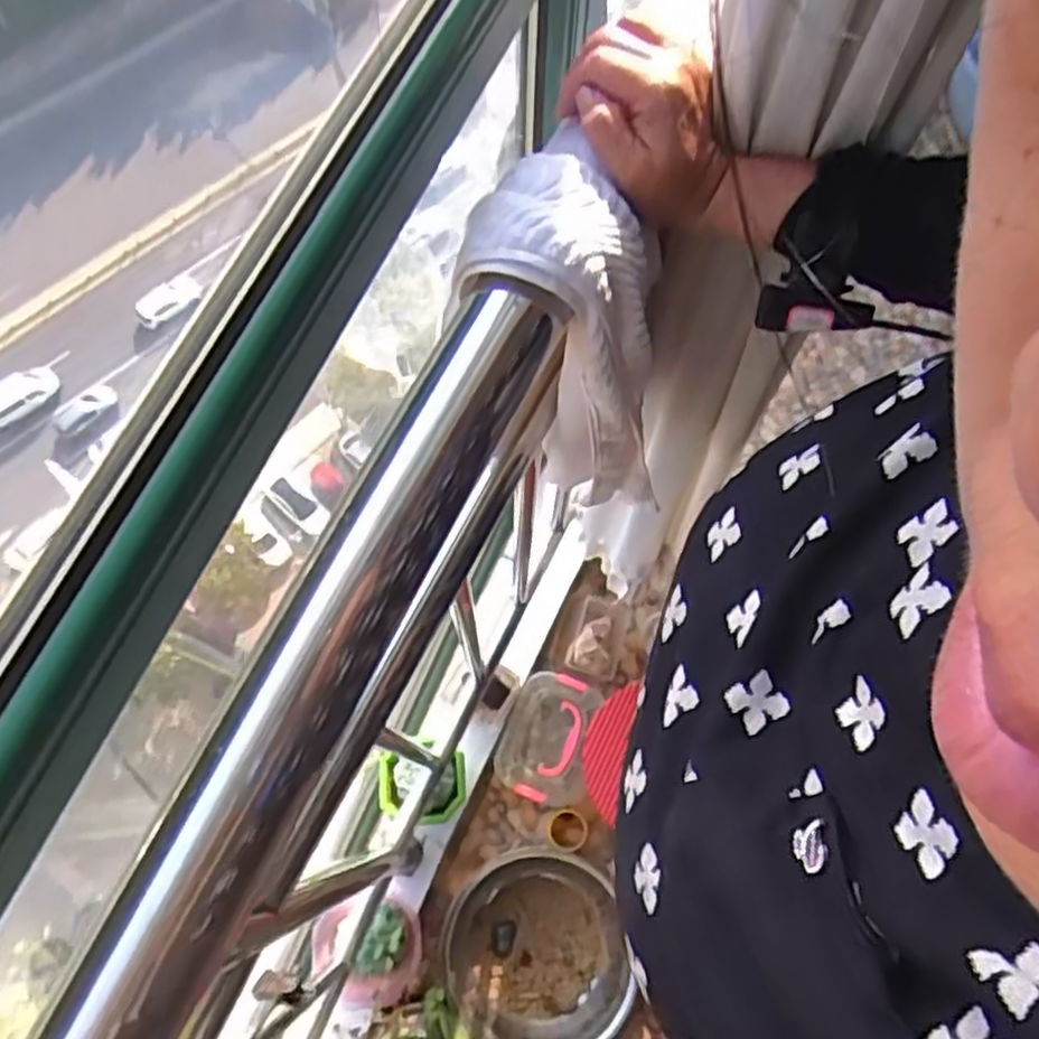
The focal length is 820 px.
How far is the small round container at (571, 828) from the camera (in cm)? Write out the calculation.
Endpoints: (568, 809), (568, 852)
True span ~ 7.0 cm
Span in the image = 852 - 809 = 43 px
Distance = focal length * true span / span in the image = 820 * 7.0 / 43 = 133.5 cm
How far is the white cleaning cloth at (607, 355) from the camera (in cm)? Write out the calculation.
Endpoints: (472, 207), (654, 509)
True span ~ 25.0 cm
Span in the image = sqrt((654 - 472)**2 + (509 - 207)**2) = 353 px
Distance = focal length * true span / span in the image = 820 * 25.0 / 353 = 58.1 cm
